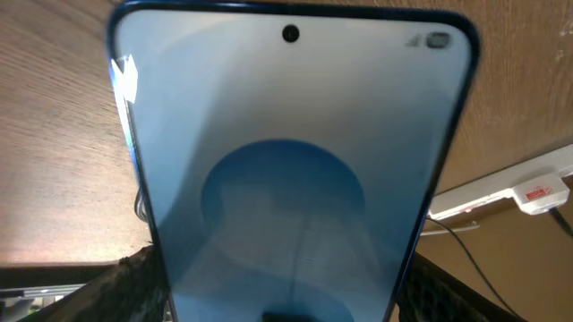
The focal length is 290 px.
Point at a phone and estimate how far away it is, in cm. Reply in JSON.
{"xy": [291, 101], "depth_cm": 6.6}
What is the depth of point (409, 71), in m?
0.06
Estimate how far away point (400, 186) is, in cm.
7.5
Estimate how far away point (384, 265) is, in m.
0.09
